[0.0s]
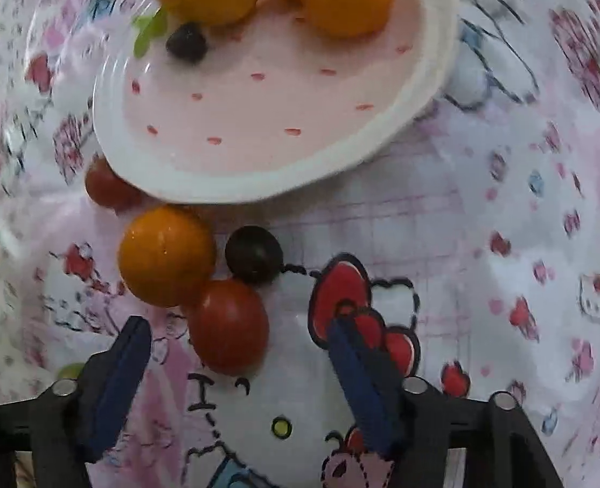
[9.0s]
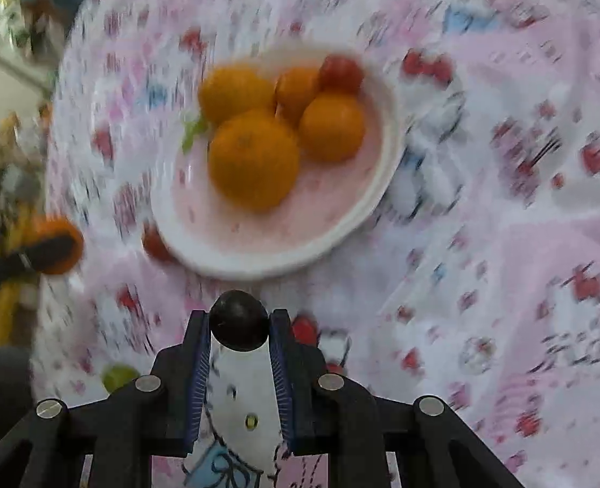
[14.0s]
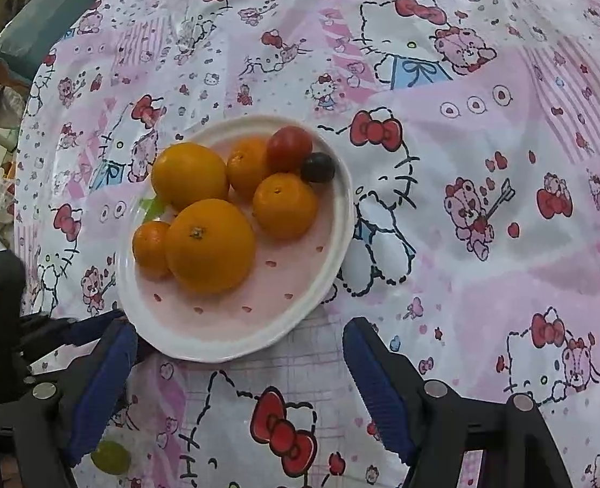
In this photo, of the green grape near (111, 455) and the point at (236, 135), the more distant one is the point at (236, 135).
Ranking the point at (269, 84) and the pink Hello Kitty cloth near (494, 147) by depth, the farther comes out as the point at (269, 84).
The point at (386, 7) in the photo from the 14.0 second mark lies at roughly 26.5 cm from the camera.
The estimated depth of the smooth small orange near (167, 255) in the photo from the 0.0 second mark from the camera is 11.8 cm.
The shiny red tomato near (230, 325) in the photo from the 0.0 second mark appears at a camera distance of 11.8 cm.
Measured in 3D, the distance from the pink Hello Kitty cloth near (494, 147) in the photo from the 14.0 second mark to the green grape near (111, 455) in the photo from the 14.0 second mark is 35.1 cm.
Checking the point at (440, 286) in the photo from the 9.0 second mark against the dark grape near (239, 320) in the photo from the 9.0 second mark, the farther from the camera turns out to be the point at (440, 286) in the photo from the 9.0 second mark.
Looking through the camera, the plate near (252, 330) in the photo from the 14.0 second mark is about 20.3 cm away.
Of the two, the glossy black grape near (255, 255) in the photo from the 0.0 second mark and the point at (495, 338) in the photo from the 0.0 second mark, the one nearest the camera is the point at (495, 338) in the photo from the 0.0 second mark.
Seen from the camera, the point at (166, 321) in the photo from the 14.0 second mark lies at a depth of 22.6 cm.
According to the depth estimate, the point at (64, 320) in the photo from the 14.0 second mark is 20.2 cm from the camera.
